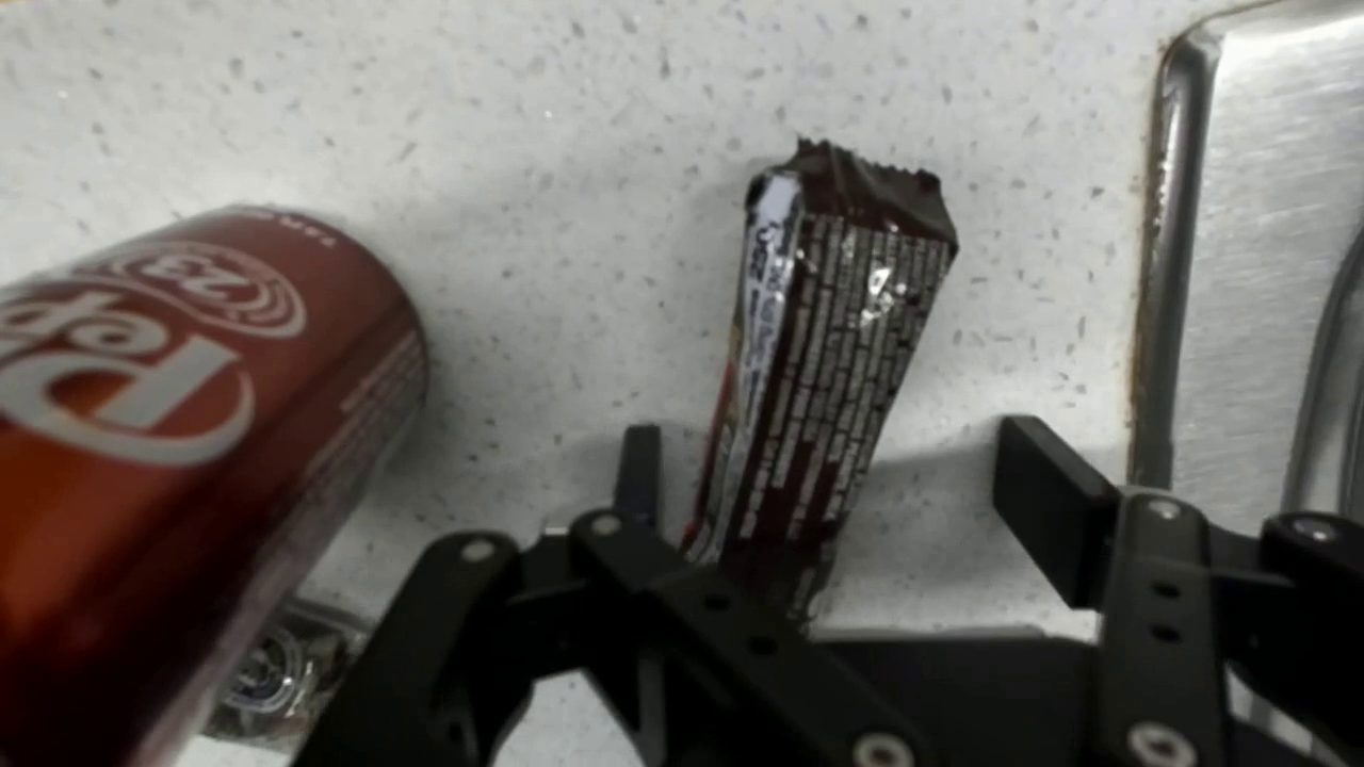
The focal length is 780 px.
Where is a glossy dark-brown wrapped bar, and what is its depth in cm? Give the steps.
Location: (831, 374)
Opposite edges: (729, 347), (890, 410)
Span in the image = √((890 - 729)² + (410 - 347)²) = 173 px
True span ≈ 3.0 cm
Distance from the camera = focal length · true span / span in the image = 780 · 3.0 / 173 = 13.5 cm
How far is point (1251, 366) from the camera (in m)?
0.155
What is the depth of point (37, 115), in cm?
14.0
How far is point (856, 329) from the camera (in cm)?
12.6
